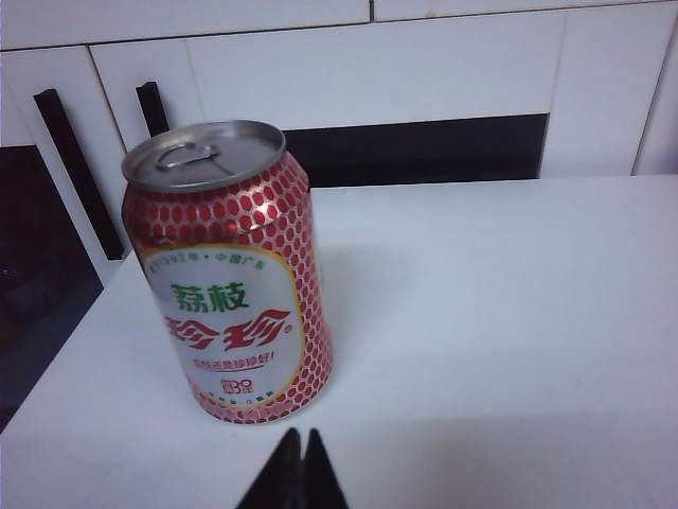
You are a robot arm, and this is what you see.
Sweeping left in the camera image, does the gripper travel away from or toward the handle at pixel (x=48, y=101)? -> toward
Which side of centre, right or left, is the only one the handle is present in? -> left
